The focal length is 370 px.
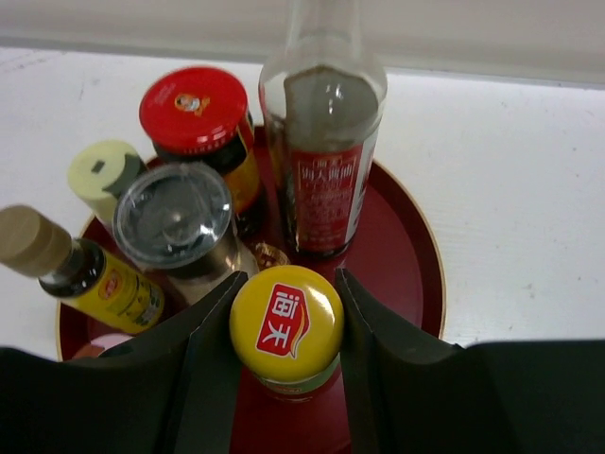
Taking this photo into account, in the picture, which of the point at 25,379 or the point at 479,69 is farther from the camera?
the point at 479,69

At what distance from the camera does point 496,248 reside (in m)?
0.33

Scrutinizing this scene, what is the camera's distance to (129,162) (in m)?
0.24

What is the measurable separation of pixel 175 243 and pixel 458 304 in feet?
0.77

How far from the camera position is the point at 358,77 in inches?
6.71

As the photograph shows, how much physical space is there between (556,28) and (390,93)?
0.588 ft

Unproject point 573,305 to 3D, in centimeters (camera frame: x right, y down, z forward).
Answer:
(22.3, 6.3, 30.4)

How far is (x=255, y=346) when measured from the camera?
105 mm

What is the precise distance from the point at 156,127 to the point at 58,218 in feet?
0.66

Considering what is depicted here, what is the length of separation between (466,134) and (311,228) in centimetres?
22.6

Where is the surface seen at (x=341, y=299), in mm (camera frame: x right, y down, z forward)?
(12, 22, 120)

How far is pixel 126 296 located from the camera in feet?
0.78

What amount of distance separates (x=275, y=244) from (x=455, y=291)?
0.16m

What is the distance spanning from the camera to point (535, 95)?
1.328 ft

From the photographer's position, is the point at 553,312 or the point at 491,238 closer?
the point at 553,312

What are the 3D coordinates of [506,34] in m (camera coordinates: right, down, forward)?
(0.218, -0.212, 0.397)

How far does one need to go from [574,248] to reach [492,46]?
0.788 ft

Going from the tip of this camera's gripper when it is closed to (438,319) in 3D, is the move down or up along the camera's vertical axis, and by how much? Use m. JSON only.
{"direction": "down", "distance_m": 0.047}

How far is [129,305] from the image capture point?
0.25 metres

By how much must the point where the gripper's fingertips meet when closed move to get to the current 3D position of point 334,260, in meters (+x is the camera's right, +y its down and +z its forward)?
(0.031, 0.007, 0.171)

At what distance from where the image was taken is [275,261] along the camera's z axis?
1.049 ft

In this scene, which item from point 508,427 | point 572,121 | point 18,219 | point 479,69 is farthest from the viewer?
point 479,69

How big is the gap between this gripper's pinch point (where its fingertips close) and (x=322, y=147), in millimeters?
72

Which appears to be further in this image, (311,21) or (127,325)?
(311,21)

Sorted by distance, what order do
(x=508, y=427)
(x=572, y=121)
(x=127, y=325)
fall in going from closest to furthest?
1. (x=508, y=427)
2. (x=127, y=325)
3. (x=572, y=121)

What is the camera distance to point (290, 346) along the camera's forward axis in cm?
10.5

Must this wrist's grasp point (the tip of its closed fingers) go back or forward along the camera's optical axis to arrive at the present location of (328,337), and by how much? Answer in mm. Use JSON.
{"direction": "back", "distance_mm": 43}
